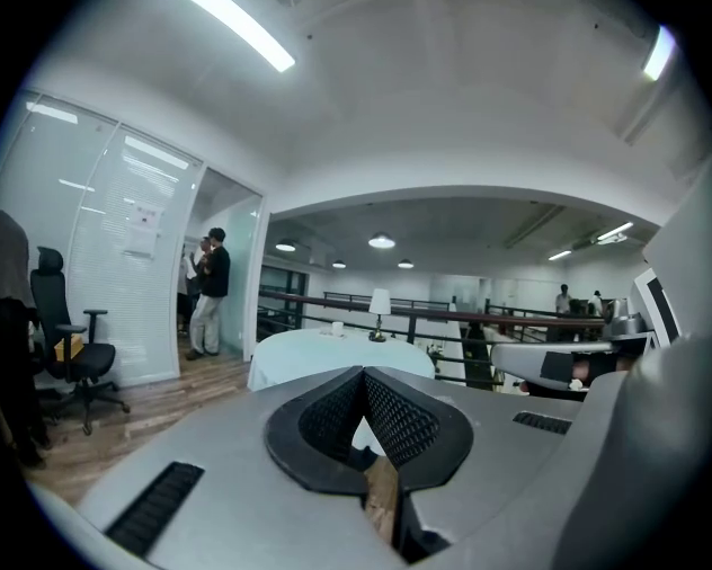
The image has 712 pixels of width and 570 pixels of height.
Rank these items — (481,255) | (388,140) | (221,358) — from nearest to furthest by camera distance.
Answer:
(388,140) → (221,358) → (481,255)

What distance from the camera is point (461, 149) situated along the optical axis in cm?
125.5

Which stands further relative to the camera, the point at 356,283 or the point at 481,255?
the point at 356,283

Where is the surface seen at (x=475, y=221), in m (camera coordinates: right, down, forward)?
(3.271, -1.749, 3.933)

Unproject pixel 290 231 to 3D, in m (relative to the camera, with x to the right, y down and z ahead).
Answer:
(-2.168, -1.761, 5.290)

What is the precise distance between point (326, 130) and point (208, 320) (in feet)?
10.681

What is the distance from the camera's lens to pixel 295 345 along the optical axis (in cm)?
93.0

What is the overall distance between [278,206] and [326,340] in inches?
82.55

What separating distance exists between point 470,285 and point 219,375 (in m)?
7.652

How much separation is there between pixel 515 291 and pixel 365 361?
25.060 ft

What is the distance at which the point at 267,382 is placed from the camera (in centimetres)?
54.7

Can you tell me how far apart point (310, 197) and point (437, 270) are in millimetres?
5441

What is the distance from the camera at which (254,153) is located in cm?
176.8

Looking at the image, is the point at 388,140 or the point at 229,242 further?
the point at 229,242

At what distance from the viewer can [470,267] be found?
549.6 centimetres

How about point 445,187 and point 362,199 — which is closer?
point 445,187

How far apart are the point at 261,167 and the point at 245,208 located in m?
0.673

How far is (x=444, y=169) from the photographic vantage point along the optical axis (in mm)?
1326

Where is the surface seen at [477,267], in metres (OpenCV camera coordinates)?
(4.381, -0.636, 5.398)

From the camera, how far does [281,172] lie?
2219 mm

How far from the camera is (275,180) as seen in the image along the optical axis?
7.123ft

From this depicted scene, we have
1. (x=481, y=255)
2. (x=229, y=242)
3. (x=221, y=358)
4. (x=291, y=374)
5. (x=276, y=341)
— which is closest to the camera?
(x=291, y=374)

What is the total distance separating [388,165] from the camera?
158.2 cm
